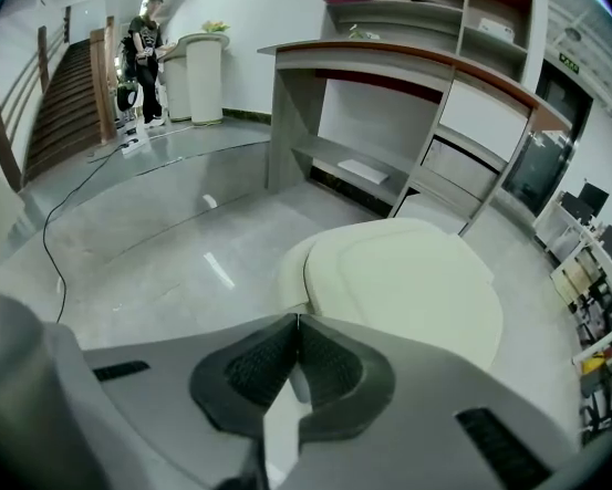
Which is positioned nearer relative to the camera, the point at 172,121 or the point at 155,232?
the point at 155,232

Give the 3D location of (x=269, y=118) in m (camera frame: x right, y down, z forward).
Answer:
(-0.294, -1.041, 1.149)

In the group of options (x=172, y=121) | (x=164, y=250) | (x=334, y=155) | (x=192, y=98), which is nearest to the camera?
(x=164, y=250)

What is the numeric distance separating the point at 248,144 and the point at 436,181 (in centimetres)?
82.4

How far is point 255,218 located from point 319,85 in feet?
2.565

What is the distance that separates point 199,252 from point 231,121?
1.390 meters

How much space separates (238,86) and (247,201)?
1.346 metres

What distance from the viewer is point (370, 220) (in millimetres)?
921

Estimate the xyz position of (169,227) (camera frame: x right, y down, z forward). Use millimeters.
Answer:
(-655, -80, 661)

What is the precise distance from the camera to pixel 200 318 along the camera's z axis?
0.452 m

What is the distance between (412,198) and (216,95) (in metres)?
1.688

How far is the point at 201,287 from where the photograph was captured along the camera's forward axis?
52.0cm

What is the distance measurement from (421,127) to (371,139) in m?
0.261

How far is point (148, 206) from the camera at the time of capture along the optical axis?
20.84 inches

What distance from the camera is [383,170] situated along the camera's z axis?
680 millimetres

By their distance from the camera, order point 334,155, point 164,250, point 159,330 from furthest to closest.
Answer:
point 334,155 > point 164,250 > point 159,330

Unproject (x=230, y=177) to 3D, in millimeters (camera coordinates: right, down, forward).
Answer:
(-384, -345, 767)

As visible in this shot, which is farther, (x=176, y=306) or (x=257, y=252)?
(x=257, y=252)

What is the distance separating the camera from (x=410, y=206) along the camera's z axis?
1.617 feet

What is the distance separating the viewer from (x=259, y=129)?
102.0cm

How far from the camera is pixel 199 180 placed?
65.5 cm

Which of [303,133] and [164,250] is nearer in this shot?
[164,250]

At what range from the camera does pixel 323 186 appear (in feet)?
3.669
